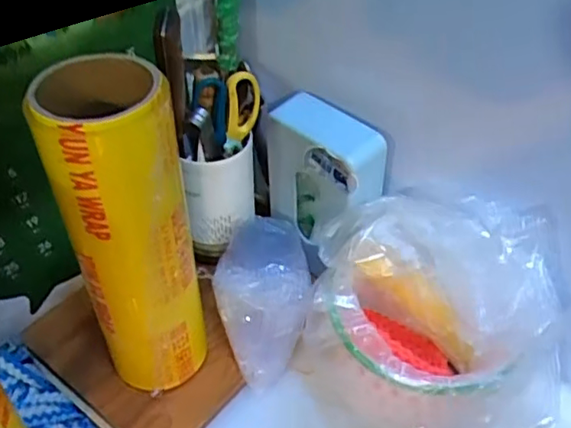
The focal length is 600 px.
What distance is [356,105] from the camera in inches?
24.99

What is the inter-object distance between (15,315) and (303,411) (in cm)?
31.4

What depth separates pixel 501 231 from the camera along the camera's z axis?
474 millimetres

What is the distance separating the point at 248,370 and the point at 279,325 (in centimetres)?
6.6

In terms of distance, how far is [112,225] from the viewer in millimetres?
429

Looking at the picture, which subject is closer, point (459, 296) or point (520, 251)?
point (520, 251)

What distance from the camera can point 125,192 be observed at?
1.357 feet

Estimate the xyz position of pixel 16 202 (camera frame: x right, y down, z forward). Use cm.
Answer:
(-26.2, -1.2, 58.6)

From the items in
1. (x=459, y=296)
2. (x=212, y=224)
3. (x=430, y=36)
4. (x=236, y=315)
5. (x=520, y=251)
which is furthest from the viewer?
(x=212, y=224)

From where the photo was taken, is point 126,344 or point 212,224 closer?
point 126,344

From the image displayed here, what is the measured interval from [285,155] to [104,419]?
1.026 feet

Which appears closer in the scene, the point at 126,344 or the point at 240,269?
the point at 126,344

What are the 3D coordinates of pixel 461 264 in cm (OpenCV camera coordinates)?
(14.7, 4.2, 50.4)

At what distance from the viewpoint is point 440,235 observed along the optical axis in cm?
52.9

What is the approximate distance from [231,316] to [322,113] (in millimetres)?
220

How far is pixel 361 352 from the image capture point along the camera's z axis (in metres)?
0.497

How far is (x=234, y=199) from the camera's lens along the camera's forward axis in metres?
0.640

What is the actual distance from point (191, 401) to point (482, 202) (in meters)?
0.330

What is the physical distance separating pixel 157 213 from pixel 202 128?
146 mm

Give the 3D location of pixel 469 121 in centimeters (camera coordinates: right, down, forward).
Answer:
(18.4, -9.3, 60.1)

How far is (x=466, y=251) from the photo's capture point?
0.503 meters

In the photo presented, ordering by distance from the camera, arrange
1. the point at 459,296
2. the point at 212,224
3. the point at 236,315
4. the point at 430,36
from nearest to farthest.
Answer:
the point at 430,36 < the point at 459,296 < the point at 236,315 < the point at 212,224

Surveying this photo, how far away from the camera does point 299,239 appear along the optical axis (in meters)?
0.634
